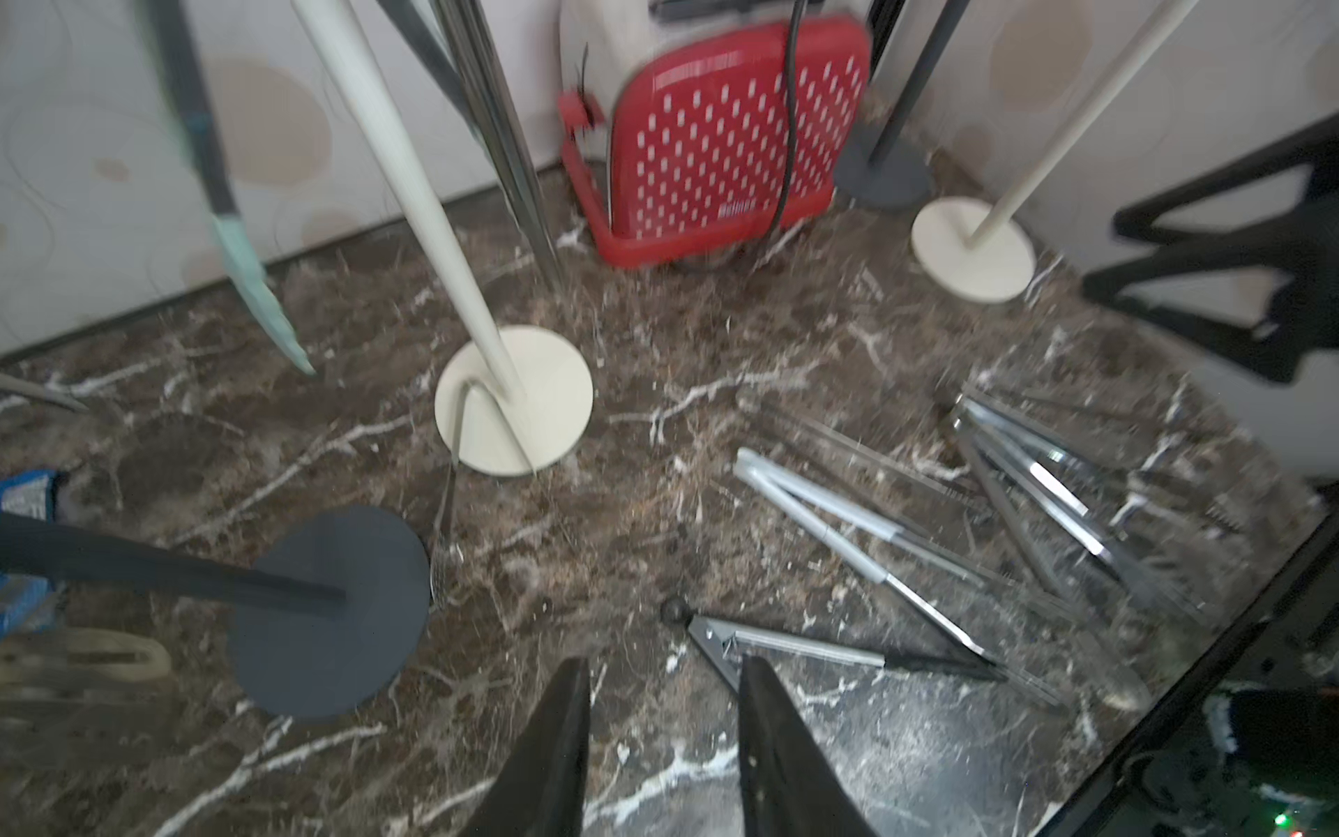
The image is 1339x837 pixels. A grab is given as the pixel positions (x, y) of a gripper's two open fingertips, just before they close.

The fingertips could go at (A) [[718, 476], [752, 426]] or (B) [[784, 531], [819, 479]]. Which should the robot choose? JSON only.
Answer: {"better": "B", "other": "slips"}

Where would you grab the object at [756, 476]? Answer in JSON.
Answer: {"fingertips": [[838, 576], [870, 506]]}

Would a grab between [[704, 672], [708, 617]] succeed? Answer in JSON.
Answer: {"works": false, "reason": "slips"}

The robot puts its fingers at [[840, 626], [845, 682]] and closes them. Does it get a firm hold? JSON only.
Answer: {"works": true}

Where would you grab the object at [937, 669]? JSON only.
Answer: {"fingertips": [[829, 628], [829, 678]]}

